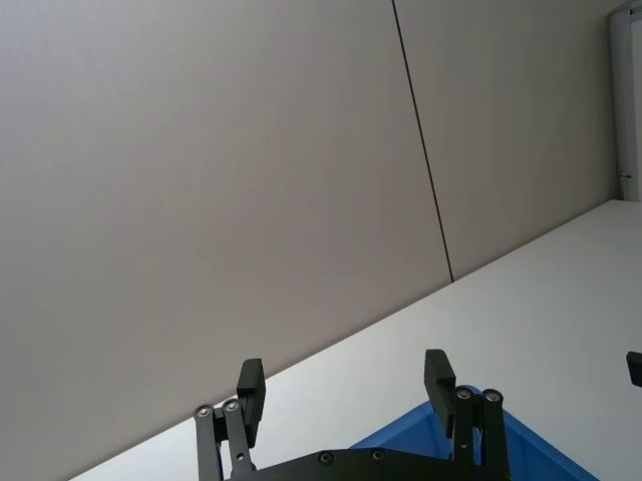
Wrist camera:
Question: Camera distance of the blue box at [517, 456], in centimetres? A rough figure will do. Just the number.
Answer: 31

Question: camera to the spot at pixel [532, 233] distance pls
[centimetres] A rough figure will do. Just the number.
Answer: 75

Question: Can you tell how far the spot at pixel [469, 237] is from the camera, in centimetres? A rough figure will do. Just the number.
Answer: 69

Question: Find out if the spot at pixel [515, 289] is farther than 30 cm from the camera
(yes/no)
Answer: yes

